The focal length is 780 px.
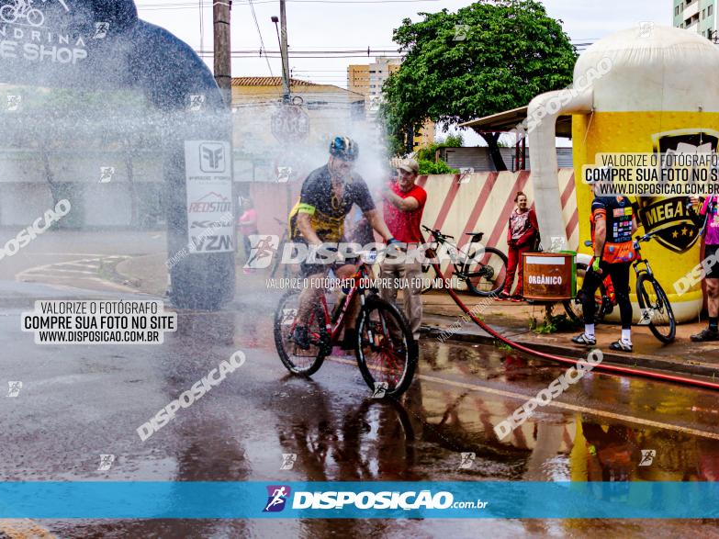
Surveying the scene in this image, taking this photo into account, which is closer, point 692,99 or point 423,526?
point 423,526

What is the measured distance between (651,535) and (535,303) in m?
5.86

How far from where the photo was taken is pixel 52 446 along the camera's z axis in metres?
5.48

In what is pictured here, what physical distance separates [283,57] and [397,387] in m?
21.3

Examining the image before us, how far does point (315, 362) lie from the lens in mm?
7455

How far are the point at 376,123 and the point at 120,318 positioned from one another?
134ft

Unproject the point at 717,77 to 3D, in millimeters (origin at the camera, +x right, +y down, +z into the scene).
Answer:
(4437, -2378, 9635)

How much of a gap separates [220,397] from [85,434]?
1356 millimetres

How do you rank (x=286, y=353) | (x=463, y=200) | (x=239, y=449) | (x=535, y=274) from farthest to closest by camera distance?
(x=463, y=200)
(x=535, y=274)
(x=286, y=353)
(x=239, y=449)

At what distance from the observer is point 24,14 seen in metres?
10.0

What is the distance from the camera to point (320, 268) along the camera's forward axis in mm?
7129

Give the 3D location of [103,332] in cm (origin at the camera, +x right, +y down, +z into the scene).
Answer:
(-313, 78, 966)

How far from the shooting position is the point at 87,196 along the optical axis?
5006cm

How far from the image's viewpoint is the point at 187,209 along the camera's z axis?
12.1 m

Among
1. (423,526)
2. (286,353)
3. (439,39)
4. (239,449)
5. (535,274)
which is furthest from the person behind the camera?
(439,39)

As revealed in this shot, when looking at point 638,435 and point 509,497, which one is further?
point 638,435

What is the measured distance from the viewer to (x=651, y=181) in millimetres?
9627

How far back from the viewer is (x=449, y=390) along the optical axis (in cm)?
708

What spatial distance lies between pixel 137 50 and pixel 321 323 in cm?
574

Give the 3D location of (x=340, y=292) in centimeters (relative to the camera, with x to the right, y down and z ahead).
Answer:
(-17, 21, 708)

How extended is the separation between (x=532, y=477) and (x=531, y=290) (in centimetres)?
461

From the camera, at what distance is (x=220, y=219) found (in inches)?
478

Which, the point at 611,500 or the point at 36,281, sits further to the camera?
the point at 36,281
